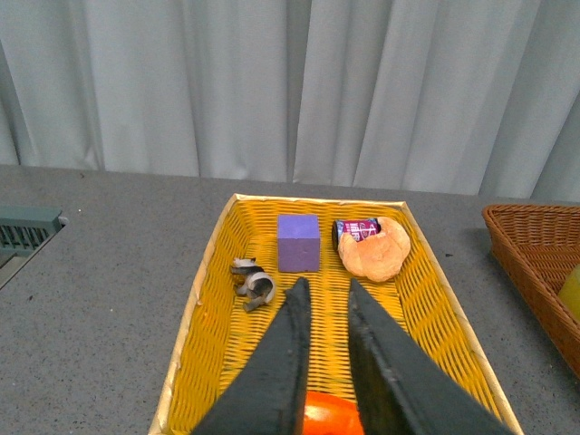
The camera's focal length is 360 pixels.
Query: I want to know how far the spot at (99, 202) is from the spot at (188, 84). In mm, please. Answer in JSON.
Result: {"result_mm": 269}
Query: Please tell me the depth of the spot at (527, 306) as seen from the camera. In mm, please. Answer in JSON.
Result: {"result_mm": 481}
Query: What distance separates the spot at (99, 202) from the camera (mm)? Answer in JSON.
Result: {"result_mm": 651}
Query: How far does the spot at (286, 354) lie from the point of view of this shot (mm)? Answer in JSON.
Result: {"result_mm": 69}
